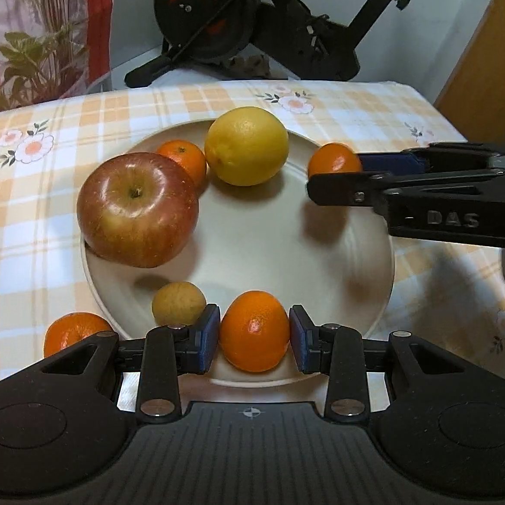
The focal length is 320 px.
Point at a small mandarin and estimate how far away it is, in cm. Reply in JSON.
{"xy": [255, 326], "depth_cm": 13.8}
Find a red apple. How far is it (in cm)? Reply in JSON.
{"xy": [138, 209], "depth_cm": 14.6}
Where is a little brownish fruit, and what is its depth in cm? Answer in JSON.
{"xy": [178, 303], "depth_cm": 15.1}
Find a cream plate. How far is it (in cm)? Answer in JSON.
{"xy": [367, 272], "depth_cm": 20.2}
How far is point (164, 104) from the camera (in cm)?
29.1
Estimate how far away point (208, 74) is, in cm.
122.5
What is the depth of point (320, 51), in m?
0.922
